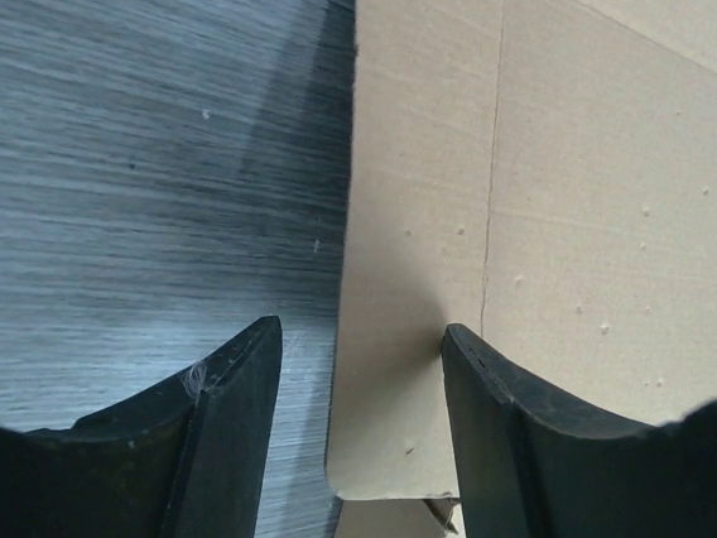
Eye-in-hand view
**Question:** closest to cam between pixel [51, 322] and pixel [309, 307]?
**Answer:** Going with pixel [51, 322].

**Question:** distance from camera to pixel [94, 203]? Answer in mm. No need to be exact.
**Answer:** I'd say 137 millimetres.

**Question:** Which of pixel [696, 59] and pixel [82, 46] is the camera farther from?
**Answer:** Pixel [696, 59] is farther.

**Question:** How far away does pixel [164, 178] sit from the point where this was shot? Answer in mm. No need to be exact.
**Answer:** The depth is 143 millimetres.

**Question:** If I'm looking through this camera, how far away is pixel [484, 110]? Answer in mm. No need to be exact.
**Answer:** 159 millimetres or so.

**Question:** How far would I have to move to get from pixel [164, 178] to pixel [484, 110] in a straight line? Answer in mm. No need to be exact.
**Answer:** Around 101 millimetres.

